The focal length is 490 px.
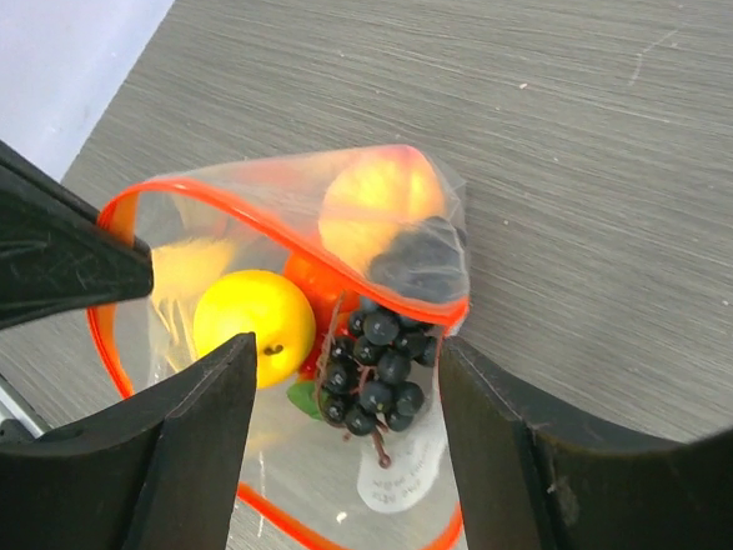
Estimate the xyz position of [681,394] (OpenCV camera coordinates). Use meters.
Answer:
(0.201, 0.076, 0.315)

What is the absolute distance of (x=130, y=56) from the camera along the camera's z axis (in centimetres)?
62.2

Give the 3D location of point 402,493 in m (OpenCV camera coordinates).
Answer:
(0.026, 0.158, 0.352)

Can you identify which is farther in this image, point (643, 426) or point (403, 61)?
point (403, 61)

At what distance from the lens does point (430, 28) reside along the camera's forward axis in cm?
47.0

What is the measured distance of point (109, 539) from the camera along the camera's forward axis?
63 mm

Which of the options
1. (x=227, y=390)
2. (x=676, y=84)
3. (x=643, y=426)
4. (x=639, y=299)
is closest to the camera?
(x=227, y=390)

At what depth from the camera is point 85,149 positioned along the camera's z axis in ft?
1.957

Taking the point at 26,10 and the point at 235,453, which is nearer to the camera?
the point at 235,453

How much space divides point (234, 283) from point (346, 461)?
0.167 metres

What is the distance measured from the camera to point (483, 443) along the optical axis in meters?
0.099

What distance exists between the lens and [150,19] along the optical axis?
24.85 inches

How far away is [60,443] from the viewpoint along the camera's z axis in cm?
6.6

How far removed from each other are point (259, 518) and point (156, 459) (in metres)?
0.354

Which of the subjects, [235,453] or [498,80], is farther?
[498,80]

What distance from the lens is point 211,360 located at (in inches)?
4.64

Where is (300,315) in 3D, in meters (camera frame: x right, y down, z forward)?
(-0.042, 0.026, 0.313)

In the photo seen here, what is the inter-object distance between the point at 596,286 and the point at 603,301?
1.2 cm

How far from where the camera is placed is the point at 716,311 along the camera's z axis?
322 mm

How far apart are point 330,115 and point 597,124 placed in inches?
9.33

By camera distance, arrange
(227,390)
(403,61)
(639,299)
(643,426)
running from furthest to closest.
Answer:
(403,61) → (639,299) → (643,426) → (227,390)

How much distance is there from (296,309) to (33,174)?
7.24 inches

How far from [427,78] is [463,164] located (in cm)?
9.9
